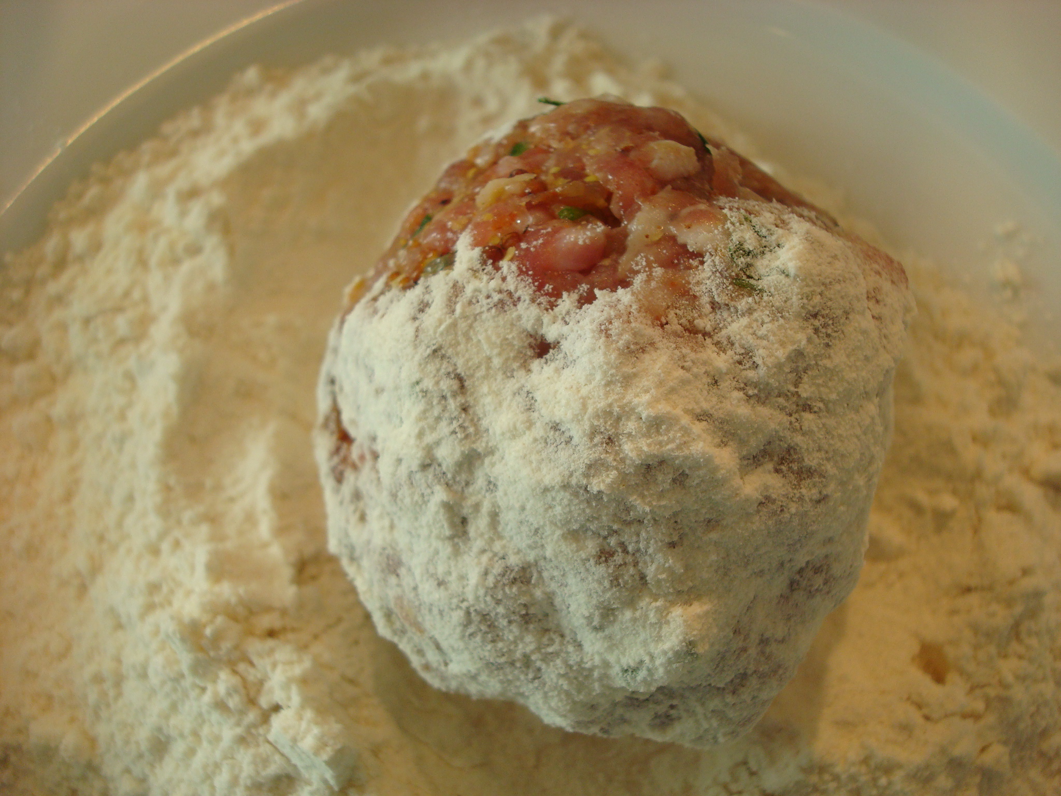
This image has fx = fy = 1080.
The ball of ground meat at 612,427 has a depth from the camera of ninety-nine millimetres.
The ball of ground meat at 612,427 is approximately fifty-six millimetres in width.
